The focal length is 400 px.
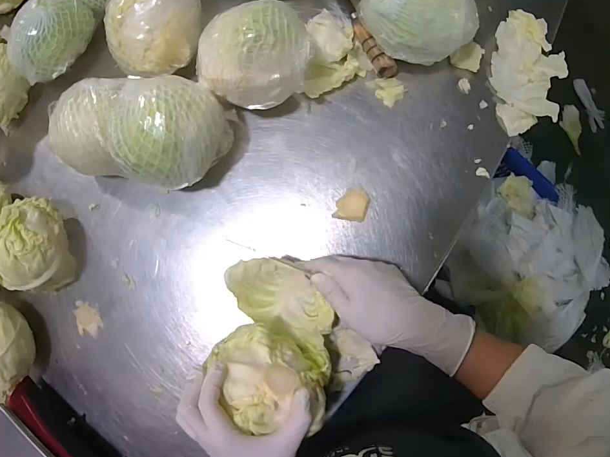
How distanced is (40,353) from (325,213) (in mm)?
431

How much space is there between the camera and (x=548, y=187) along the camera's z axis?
0.933m

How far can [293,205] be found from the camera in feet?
1.469

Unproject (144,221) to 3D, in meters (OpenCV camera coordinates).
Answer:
(-0.193, -0.009, 0.451)

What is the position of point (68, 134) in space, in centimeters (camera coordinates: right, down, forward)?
(-25.1, -10.2, 36.3)

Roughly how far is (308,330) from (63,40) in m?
0.459

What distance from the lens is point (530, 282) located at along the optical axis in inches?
33.61

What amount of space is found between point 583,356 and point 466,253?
0.755 m

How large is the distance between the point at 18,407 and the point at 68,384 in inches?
3.37

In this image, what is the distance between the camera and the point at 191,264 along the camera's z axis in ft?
1.450

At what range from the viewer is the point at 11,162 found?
0.466 metres

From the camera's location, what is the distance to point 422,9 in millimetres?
346

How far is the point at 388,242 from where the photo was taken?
1.435ft

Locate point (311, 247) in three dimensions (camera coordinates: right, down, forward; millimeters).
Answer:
(7, 21, 441)

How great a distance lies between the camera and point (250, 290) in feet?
1.368

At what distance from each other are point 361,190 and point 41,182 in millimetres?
429

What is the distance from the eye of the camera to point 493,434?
0.250 metres

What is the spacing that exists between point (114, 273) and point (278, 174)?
0.767 ft
